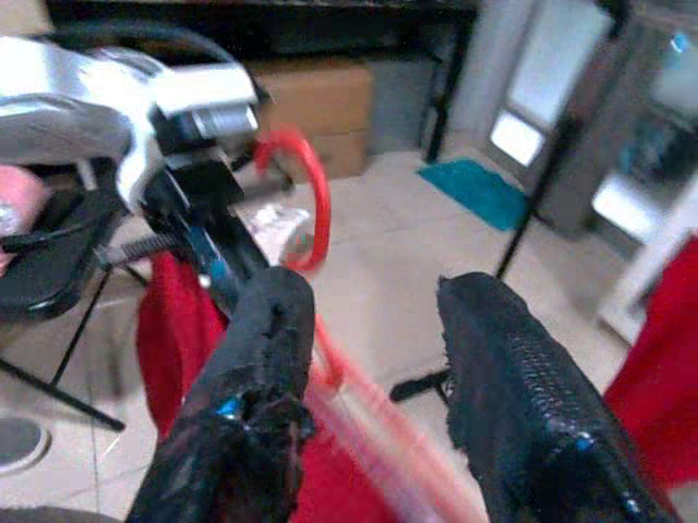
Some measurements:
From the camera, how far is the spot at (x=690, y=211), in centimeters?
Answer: 97.4cm.
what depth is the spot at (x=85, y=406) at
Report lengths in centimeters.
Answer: 89.8cm.
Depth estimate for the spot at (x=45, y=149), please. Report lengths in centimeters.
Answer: 27.1cm.
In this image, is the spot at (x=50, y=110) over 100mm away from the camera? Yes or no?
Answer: Yes.
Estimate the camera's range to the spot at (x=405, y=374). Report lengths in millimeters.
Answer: 1048mm.
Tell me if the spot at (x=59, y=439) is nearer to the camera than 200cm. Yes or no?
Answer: Yes.
